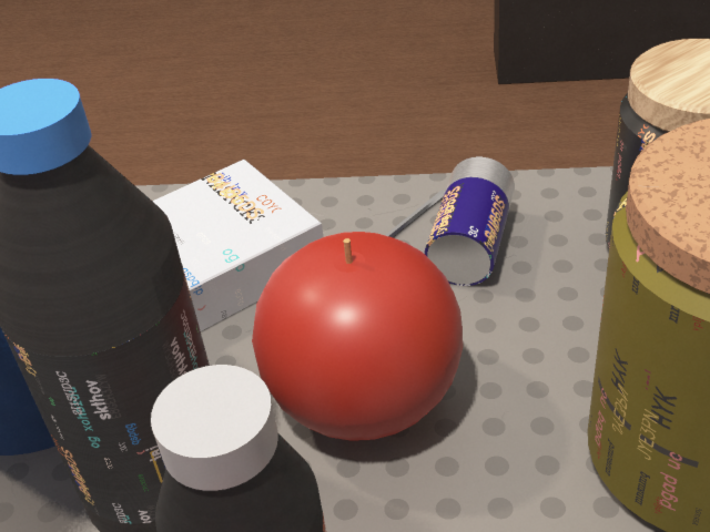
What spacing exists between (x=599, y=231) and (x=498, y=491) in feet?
0.545

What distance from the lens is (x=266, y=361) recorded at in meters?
0.356

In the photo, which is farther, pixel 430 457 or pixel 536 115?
pixel 536 115

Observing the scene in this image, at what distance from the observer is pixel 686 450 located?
0.306m

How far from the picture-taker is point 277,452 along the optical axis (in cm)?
24.5

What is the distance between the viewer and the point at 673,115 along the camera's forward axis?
15.00 inches

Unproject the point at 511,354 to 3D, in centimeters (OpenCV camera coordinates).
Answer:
(6.9, 3.9, 41.5)

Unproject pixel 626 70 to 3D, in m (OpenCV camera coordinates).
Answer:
(0.562, -0.406, 1.962)

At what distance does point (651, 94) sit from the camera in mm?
386

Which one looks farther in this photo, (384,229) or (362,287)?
(384,229)

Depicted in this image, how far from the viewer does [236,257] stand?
43.7 cm

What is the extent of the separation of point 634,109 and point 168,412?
25.4cm

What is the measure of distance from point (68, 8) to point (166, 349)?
93.54 inches

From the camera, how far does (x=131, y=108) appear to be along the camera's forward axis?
6.747 ft

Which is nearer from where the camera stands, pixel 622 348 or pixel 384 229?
pixel 622 348

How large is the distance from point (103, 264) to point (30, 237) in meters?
0.022

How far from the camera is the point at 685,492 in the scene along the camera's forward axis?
1.046ft
